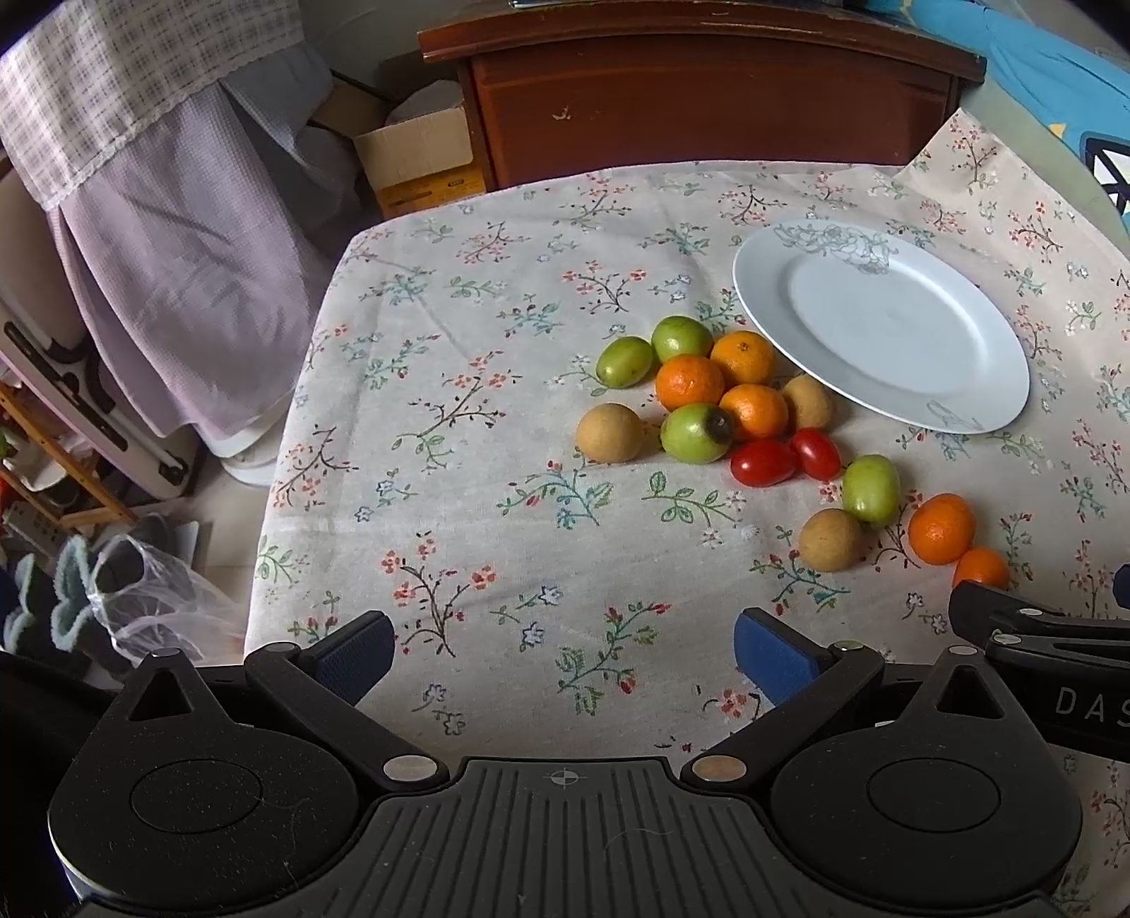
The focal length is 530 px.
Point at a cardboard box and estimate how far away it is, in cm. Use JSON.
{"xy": [417, 164], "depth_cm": 47.4}
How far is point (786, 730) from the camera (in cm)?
6.8
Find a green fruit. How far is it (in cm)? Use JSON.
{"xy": [696, 431], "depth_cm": 21.9}
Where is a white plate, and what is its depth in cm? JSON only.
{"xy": [865, 311], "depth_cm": 28.0}
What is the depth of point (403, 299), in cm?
34.4
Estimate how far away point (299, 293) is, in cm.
49.8
